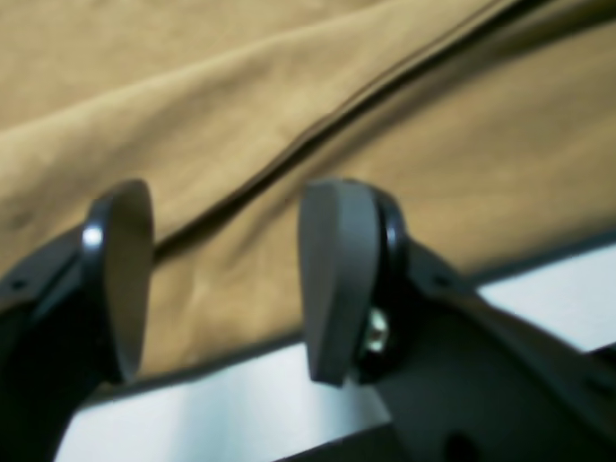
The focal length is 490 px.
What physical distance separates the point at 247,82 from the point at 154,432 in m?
0.127

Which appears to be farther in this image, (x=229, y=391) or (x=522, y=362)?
(x=229, y=391)

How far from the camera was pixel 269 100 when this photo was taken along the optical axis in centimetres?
16.8

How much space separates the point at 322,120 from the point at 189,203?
54 millimetres

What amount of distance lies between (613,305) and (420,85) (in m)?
0.104

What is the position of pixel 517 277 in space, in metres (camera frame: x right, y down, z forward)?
(0.073, 0.017, 0.185)

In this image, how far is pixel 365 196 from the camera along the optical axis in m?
0.090

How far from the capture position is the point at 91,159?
158 millimetres

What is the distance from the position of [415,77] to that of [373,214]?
0.342 ft

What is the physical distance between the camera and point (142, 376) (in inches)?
6.36

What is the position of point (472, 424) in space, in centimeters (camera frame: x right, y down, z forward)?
(2.4, 2.9, 7.5)

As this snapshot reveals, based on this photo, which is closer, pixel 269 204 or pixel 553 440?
pixel 553 440

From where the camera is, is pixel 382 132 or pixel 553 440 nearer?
pixel 553 440

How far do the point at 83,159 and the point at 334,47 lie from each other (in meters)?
0.095

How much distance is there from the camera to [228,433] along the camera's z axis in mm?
169

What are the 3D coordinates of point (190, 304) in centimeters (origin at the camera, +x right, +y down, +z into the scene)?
(-4.1, 2.6, 16.4)

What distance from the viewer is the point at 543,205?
18.4 cm

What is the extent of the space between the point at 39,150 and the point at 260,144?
3.00 inches

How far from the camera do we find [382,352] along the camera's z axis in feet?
0.318

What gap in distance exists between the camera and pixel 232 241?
0.167 metres

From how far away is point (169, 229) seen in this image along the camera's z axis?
15.8 centimetres
